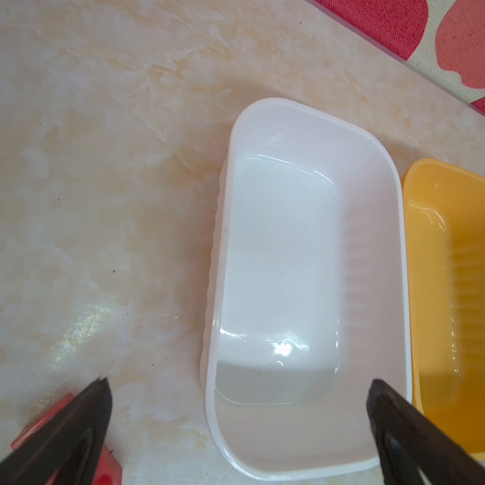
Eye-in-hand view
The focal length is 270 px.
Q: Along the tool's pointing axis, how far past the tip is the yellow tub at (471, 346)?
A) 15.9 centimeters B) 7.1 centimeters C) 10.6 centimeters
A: A)
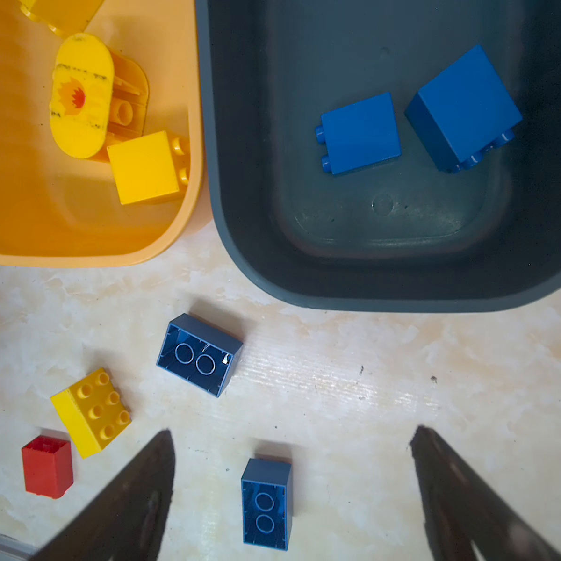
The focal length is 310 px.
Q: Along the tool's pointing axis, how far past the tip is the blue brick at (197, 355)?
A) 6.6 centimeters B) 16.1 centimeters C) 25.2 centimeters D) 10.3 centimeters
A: D)
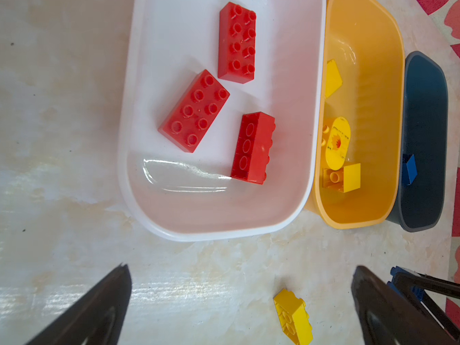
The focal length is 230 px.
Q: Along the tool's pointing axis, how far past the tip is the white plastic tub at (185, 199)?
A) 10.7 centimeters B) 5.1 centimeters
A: A)
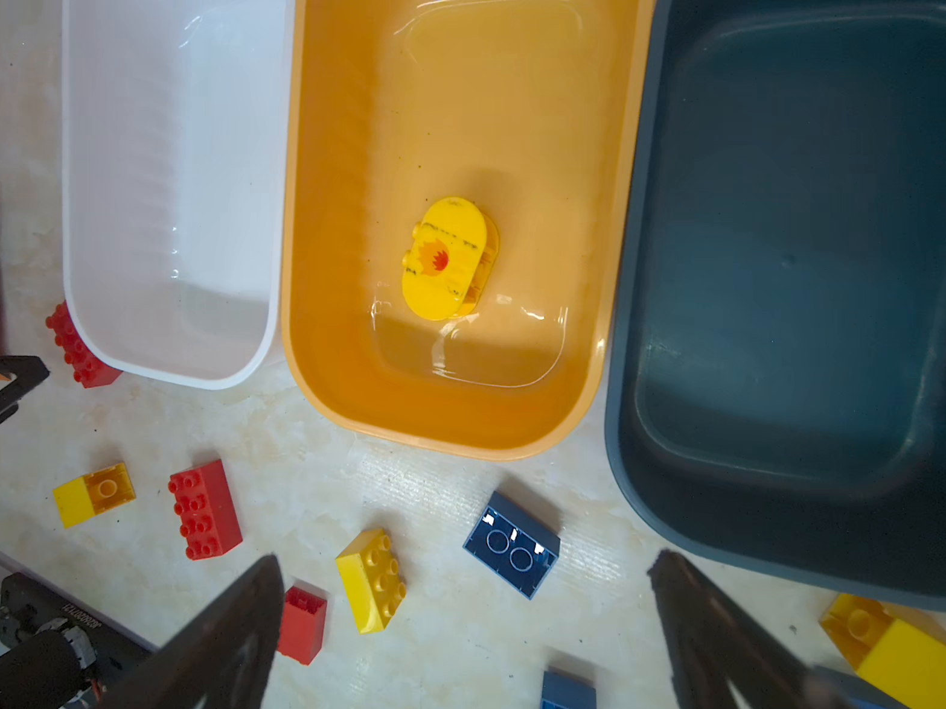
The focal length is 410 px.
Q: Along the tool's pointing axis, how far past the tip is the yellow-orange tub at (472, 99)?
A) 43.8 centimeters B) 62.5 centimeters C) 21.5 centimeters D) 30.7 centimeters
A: C)
